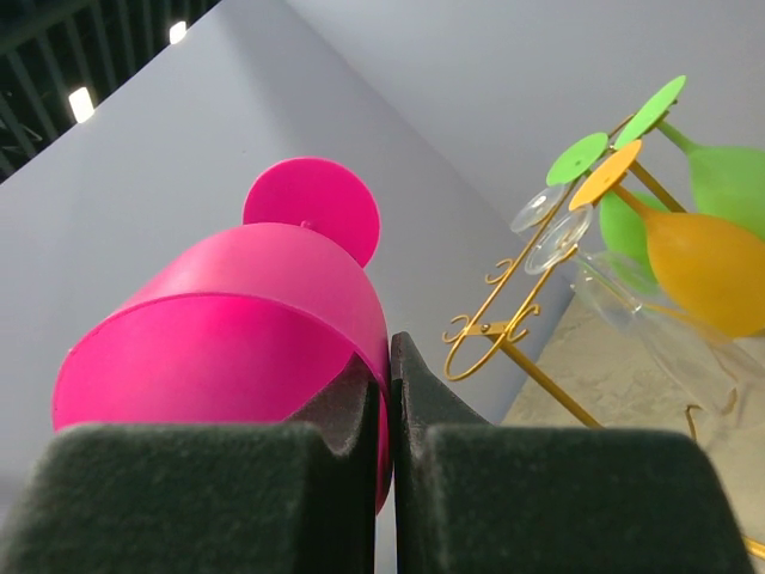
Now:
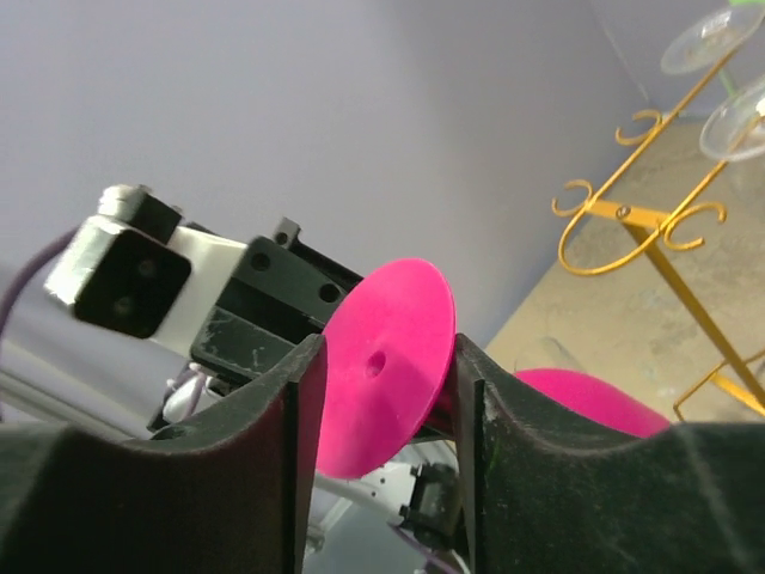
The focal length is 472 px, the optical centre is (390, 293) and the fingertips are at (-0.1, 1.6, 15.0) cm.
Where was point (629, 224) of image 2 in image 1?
[490, 335]
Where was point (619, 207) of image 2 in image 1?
[483, 325]
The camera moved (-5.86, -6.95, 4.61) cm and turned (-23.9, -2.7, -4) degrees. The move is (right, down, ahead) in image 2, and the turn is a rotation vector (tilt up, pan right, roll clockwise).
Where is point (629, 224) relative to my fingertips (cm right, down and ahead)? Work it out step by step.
Match in image 1: (490, 335)
Lens distortion: small
Without the rotation = (490, 335) rotated by (23.9, 2.7, 4) degrees = (523, 140)
Parallax in x = 523 - 629 = -106 px
Pixels from centre = 523 - 390 = 133 px
Depth = (focal length * move right - pixels from centre * move ahead) / parallax = (472 * (-5.86) - 133 * 4.61) / (-106) = (-2765.92 - 613.13) / (-106) = -3379.05 / (-106) = 31.9 cm
Right of the camera ~ 16.3 cm
Down from the camera ~ -4.7 cm
Offset = (right, down, depth) - fingertips = (16.3, -4.7, 31.9) - (-0.1, 1.6, 15.0) = (16.4, -6.3, 16.9) cm
Between the fingers? no
